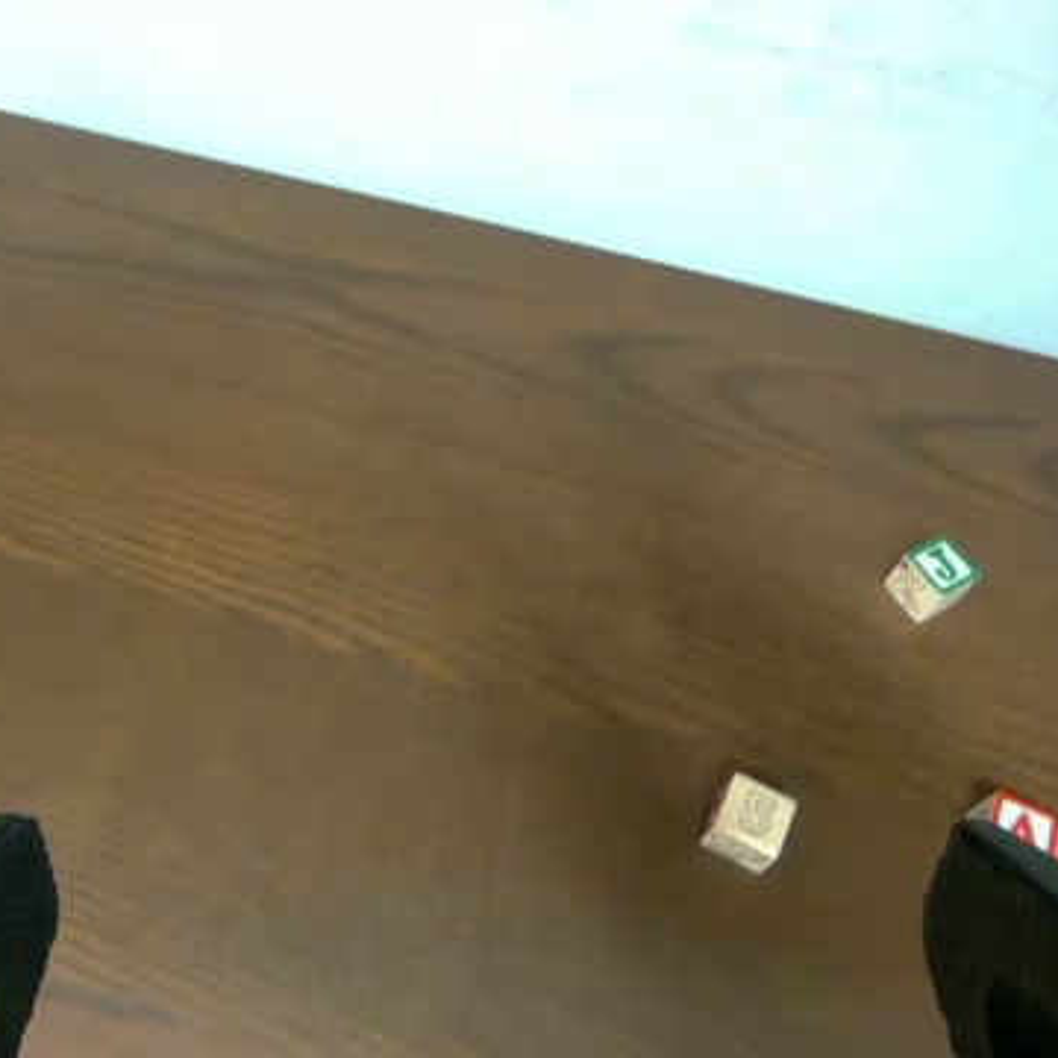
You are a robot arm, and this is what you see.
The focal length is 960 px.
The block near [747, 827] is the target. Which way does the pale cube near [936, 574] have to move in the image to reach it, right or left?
left
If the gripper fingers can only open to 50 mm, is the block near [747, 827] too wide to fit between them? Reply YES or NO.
NO
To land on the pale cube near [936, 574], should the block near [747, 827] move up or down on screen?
up
